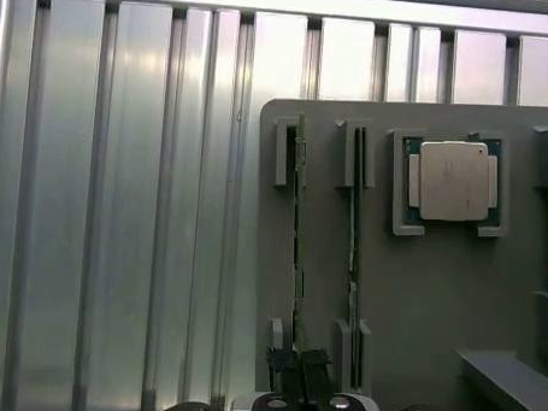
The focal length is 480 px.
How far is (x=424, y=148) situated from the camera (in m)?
0.26

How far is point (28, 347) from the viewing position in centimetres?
27.2

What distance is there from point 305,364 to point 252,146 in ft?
0.53

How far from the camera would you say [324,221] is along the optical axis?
269mm

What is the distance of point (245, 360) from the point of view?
27.4 cm

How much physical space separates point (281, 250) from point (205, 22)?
0.14 metres

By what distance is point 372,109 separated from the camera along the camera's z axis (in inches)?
10.61

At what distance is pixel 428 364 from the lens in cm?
27.1

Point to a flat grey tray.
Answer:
(432, 295)

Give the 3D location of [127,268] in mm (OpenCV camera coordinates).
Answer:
(-84, 36, 274)

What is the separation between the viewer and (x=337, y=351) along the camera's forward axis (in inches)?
10.16

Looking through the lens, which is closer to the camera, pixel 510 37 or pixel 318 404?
pixel 318 404

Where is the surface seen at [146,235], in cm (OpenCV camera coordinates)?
(-7.4, 1.7, 27.4)

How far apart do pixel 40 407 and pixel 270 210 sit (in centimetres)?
17.3

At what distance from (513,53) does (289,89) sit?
0.457ft

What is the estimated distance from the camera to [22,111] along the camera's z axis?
271 mm
